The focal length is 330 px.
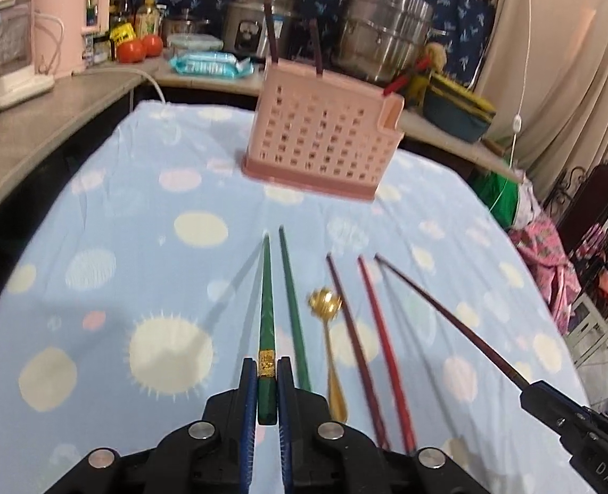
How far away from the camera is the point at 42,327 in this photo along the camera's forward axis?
0.181 meters

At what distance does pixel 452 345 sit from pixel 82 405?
32.0 cm

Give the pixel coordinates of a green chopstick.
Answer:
(266, 304)

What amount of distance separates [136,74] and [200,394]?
24.40 inches

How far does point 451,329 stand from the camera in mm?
305

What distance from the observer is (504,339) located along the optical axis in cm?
32.2

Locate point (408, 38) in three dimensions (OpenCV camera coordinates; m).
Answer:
(0.318, -0.612, 0.784)

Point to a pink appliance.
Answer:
(69,27)

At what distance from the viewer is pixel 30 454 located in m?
0.116

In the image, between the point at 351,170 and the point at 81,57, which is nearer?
the point at 351,170

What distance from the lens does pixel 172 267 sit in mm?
261

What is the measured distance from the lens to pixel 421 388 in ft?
0.800

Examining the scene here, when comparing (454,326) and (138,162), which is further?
(138,162)

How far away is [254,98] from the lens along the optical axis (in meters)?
0.704

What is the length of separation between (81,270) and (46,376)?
99mm

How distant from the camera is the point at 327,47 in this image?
1145 mm

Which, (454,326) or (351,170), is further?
(351,170)

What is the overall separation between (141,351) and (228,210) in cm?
18.0

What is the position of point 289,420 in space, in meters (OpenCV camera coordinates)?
(-0.003, 0.044, 0.074)
